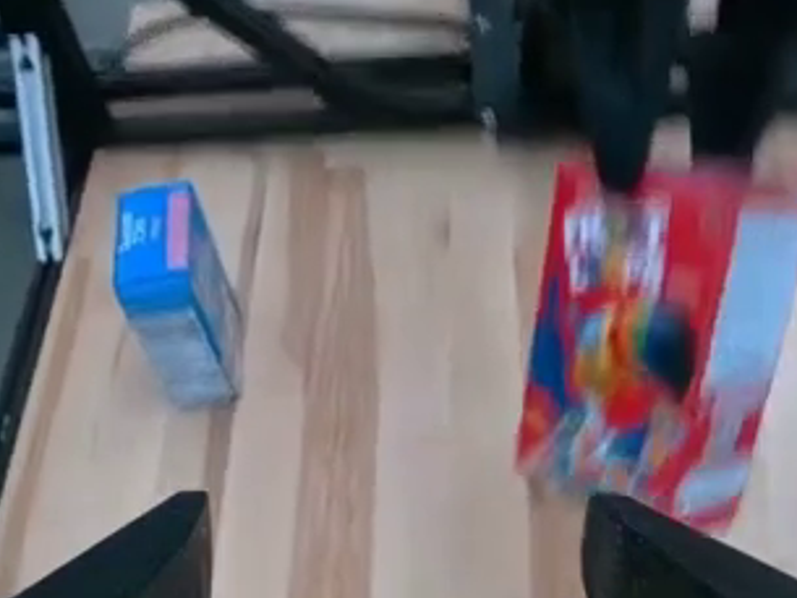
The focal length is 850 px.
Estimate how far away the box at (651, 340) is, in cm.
28.0
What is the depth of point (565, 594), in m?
0.46
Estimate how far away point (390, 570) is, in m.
0.47
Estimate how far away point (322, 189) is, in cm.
62.8
